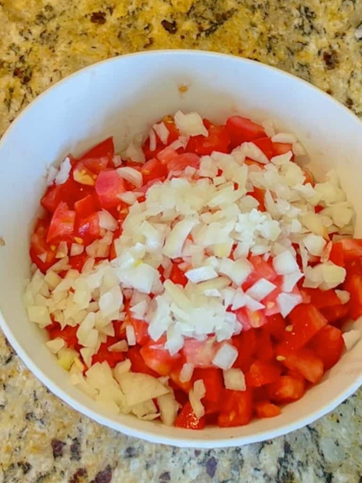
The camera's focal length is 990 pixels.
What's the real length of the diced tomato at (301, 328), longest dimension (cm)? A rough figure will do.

2 centimetres

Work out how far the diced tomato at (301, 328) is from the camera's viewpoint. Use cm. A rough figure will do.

34 centimetres

